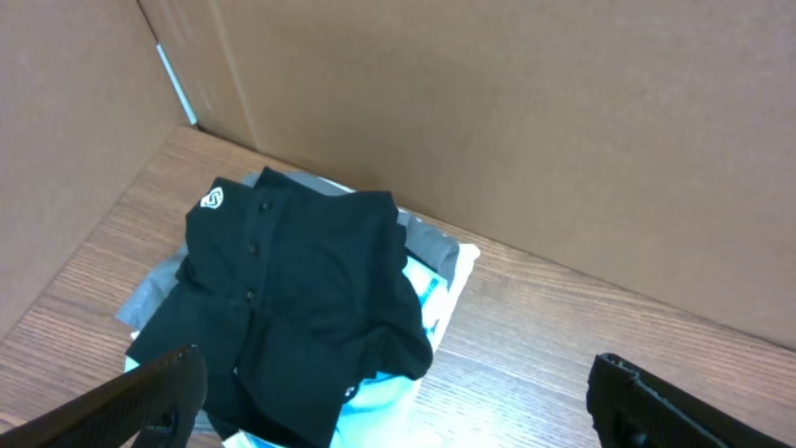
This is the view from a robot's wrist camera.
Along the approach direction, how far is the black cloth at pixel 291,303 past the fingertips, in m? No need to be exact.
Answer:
0.20 m
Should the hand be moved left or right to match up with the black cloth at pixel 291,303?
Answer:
left
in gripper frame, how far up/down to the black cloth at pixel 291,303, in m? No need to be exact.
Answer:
down by 0.13 m
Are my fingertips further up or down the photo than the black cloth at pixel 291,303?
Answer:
down
